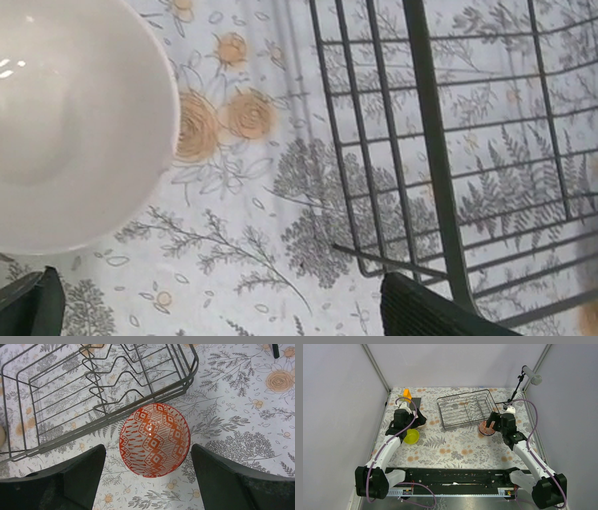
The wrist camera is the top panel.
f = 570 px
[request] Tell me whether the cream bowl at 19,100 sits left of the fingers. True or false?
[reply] true
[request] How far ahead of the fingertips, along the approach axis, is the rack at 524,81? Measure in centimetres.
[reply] 27.3 centimetres
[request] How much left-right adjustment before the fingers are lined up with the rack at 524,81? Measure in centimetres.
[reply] 23.1 centimetres to the right
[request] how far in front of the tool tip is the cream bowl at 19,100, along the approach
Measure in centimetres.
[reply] 13.3 centimetres
